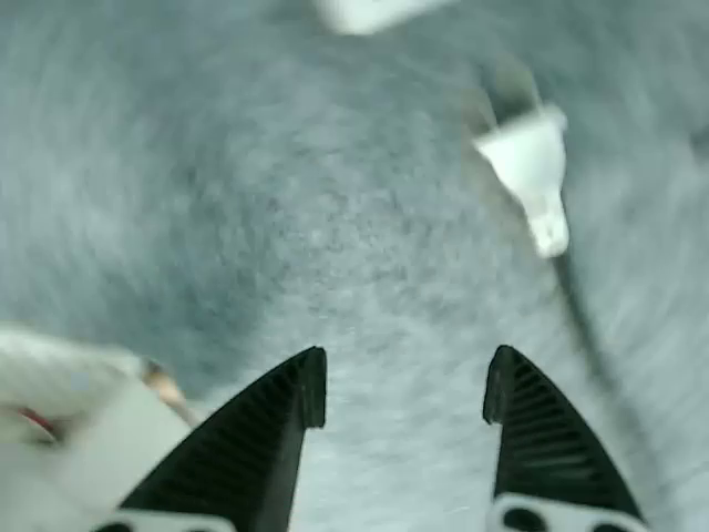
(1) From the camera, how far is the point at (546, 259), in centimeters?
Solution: It's 16.1 centimeters away.
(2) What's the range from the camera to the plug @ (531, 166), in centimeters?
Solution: Around 14.8 centimeters.
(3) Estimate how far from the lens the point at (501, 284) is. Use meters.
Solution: That's 0.166 meters.
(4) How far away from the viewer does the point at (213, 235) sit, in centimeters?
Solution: Approximately 16.4 centimeters.
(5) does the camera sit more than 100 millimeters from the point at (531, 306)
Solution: Yes
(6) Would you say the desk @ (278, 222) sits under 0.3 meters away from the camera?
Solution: Yes
